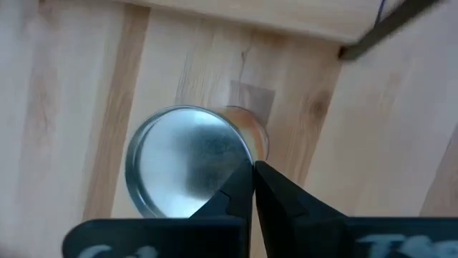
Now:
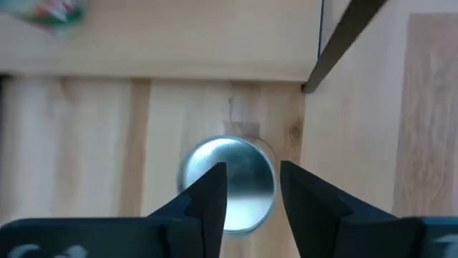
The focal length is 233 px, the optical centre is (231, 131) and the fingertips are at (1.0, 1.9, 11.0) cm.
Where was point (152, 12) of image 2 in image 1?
out of view
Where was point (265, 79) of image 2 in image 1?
[297, 29]
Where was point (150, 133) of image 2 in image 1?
[140, 80]
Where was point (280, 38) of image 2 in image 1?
out of view
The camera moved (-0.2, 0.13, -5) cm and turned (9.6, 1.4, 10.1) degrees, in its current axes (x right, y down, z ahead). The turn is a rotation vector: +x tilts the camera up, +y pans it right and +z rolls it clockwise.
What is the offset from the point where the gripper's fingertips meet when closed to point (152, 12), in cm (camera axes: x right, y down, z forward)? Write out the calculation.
In image 1: out of view, so can't triangulate
Depth by eye ≈ 23.1 cm
Right of the camera = (x - centre x) × depth / focal length = (152 - 231) × 23.1 / 233 = -7.8 cm
Down from the camera = (y - centre y) × depth / focal length = (12 - 131) × 23.1 / 233 = -11.8 cm
Offset = (right, down, depth) - fingertips = (-7.8, -11.8, 23.1) - (1.0, 1.9, 11.0) = (-8.8, -13.7, 12.1) cm
If I closed now, would that point be between the fingertips? no
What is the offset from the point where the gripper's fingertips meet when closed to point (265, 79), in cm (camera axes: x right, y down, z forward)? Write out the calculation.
In image 1: (297, 29)
Lens distortion: small
Corrected for the turn = (297, 29) rotated by (-9.6, -1.4, -10.1) degrees = (273, 64)
Shift in y = 64 - 79 = -15 px
Pixels from centre = 64 - 131 = -67 px
Depth = (focal length × move down - pixels from centre × move ahead) / shift = (233 × 0.13 - (-67) × (-5)) / (-15) = (30.29 - 335) / (-15) = -304.71 / (-15) = 20.3 cm
Right of the camera = (x - centre x) × depth / focal length = (265 - 231) × 20.3 / 233 = 3.0 cm
Down from the camera = (y - centre y) × depth / focal length = (79 - 131) × 20.3 / 233 = -4.5 cm
Offset = (right, down, depth) - fingertips = (3.0, -4.5, 20.3) - (1.0, 1.9, 11.0) = (2.0, -6.4, 9.3) cm
If I closed now, would that point be between the fingertips? no
